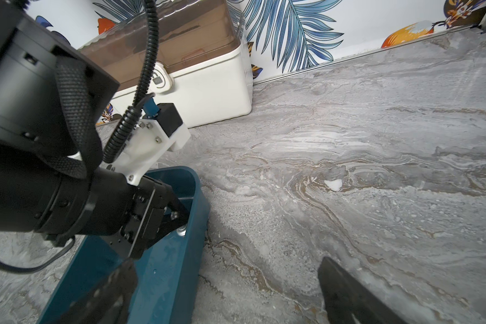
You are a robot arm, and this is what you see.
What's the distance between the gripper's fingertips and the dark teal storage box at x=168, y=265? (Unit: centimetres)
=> The dark teal storage box sits 20.5 centimeters from the gripper's fingertips.
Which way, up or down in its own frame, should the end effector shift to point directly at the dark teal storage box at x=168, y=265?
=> In the gripper's own frame, pointing straight at the dark teal storage box at x=168, y=265 requires the gripper to move down.
